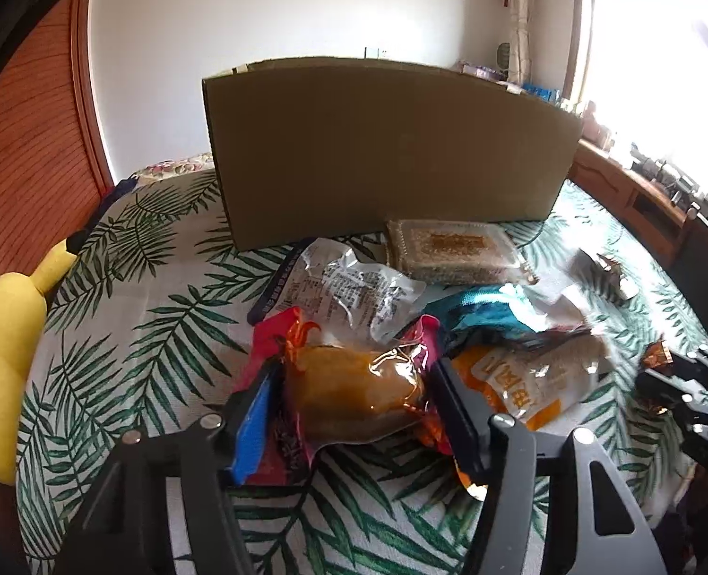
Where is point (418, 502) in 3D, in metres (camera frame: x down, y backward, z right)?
(0.088, -0.093, 0.026)

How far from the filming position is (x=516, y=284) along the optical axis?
171mm

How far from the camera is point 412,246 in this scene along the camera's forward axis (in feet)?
0.574

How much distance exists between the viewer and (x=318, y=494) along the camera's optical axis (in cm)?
9.5

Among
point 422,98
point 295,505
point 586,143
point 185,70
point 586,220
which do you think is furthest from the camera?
point 185,70

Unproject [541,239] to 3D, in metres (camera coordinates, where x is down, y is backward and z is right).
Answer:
(-0.046, -0.230, 0.177)

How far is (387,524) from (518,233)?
248 mm

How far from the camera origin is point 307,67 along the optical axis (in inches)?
4.52

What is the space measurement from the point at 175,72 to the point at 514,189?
77.21 inches

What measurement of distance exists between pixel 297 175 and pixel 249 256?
0.066 metres

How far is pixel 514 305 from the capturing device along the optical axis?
134mm

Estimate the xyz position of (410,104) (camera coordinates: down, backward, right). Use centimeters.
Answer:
(-10.6, -14.2, 3.2)

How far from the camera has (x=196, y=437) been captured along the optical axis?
6.2 cm

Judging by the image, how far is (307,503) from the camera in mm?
92

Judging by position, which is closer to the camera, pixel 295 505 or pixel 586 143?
pixel 295 505

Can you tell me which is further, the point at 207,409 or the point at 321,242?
the point at 321,242

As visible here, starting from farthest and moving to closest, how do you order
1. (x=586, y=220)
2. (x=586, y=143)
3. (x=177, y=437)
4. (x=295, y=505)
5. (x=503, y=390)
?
(x=586, y=143)
(x=586, y=220)
(x=503, y=390)
(x=295, y=505)
(x=177, y=437)

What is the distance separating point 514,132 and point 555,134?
0.051m

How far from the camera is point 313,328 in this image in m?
0.123

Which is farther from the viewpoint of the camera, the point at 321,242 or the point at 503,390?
the point at 321,242

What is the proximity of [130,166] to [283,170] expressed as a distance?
6.942 ft

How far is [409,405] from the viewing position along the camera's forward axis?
0.096m

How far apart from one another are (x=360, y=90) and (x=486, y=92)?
0.274 ft
